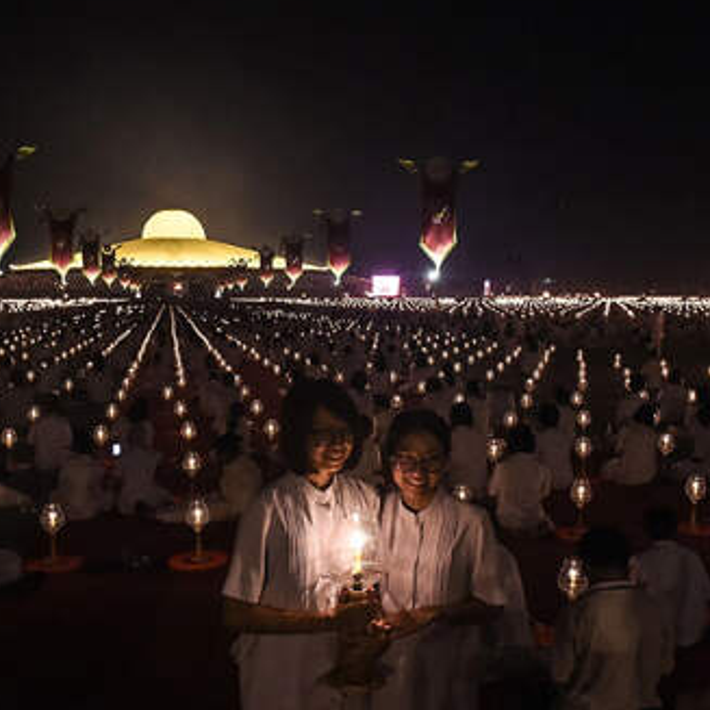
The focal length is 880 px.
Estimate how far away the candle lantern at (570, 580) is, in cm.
522.3
